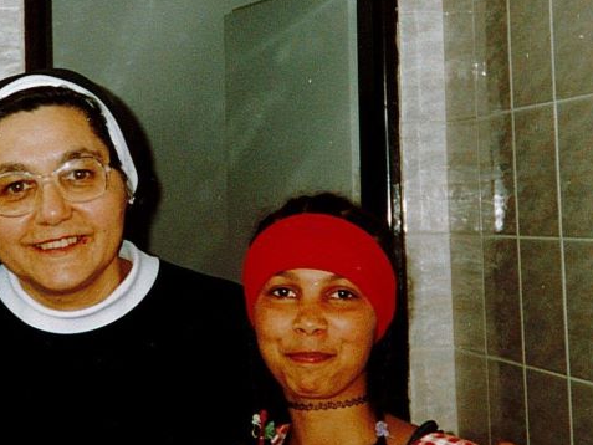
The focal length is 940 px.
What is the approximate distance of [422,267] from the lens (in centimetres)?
220

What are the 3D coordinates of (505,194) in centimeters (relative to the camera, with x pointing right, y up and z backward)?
(41, 6, -193)

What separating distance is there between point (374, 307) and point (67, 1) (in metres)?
2.27

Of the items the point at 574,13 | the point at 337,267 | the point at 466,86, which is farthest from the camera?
the point at 466,86

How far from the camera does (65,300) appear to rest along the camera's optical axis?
136cm

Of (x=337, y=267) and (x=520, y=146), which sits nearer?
(x=337, y=267)

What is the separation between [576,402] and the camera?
1.71 m

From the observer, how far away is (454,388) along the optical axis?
2.22 meters

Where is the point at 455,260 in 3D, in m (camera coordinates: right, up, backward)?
(0.35, -0.08, -2.18)

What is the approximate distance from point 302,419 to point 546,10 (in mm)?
890

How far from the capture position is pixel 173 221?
3266mm

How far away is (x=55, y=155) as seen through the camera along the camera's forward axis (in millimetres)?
1296

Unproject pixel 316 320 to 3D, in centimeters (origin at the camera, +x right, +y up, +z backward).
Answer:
(2, -13, -124)

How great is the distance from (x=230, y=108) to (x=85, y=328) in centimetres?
169

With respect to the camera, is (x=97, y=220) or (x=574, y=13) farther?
(x=574, y=13)

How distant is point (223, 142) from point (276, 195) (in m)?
0.70

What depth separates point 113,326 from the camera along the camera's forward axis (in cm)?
138

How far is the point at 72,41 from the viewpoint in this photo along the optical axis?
10.4 ft

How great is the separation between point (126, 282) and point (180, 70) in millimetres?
2004

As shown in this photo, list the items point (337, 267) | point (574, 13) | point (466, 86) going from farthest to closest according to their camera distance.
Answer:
point (466, 86) > point (574, 13) > point (337, 267)

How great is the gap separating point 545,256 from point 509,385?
1.02 ft

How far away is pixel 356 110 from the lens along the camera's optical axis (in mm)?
2298

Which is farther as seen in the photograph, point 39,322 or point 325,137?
point 325,137
